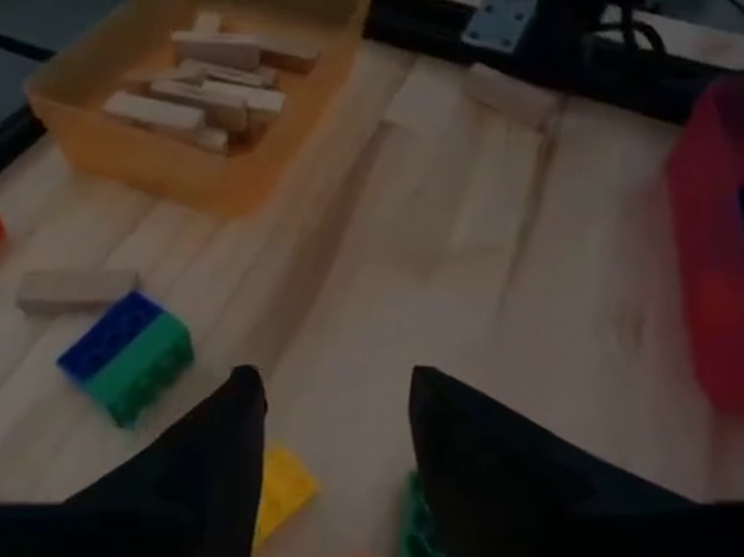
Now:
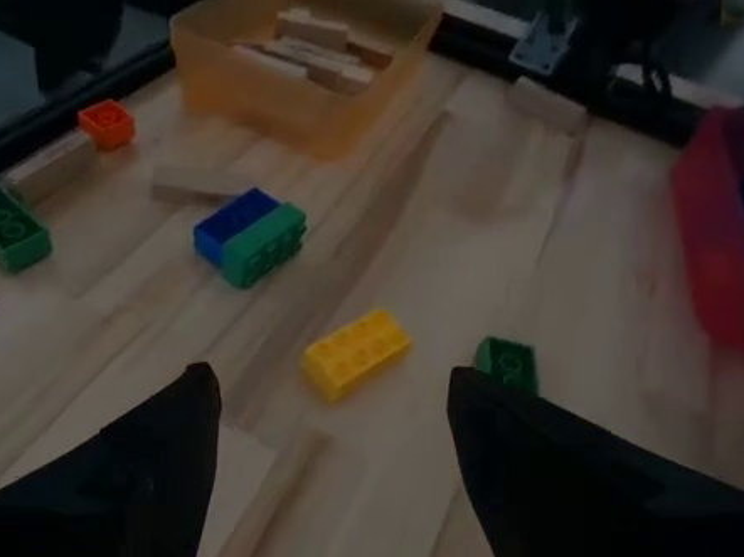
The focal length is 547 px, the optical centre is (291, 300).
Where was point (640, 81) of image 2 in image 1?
[622, 46]
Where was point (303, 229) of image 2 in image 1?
[188, 344]
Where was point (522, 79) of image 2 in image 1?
[477, 67]
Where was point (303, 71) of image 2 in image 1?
[198, 116]
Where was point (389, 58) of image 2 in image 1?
[312, 63]
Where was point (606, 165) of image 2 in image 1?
[584, 164]
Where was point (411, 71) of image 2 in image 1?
[343, 72]
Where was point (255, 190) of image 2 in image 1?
[133, 295]
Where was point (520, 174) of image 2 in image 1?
[475, 196]
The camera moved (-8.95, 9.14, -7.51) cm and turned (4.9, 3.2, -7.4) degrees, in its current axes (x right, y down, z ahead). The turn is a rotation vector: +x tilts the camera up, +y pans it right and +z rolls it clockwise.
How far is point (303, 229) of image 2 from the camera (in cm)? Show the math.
In image 1: (188, 344)
Lens distortion: small
Without the rotation = (188, 344) rotated by (-4.9, -3.2, 7.4) degrees = (147, 376)
Shift in x = 147 − 303 = -156 px
Pixels from centre = 147 − 291 = -144 px
Depth = (focal length × move right − pixels from centre × move ahead) / shift = (547 × (-8.95) − (-144) × (-7.51)) / (-156) = (-4895.65 − 1081.44) / (-156) = -5977.09 / (-156) = 38.3 cm
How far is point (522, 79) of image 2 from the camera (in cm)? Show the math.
In image 1: (477, 67)
Lens distortion: small
Without the rotation = (477, 67) rotated by (-4.9, -3.2, 7.4) degrees = (463, 146)
Shift in y = 146 − 79 = 67 px
Pixels from centre = 146 − 300 = -154 px
Depth = (focal length × move down − pixels from centre × move ahead) / shift = (547 × 9.14 − (-154) × (-7.51)) / 67 = (4999.58 − 1156.54) / 67 = 3843.04 / 67 = 57.4 cm
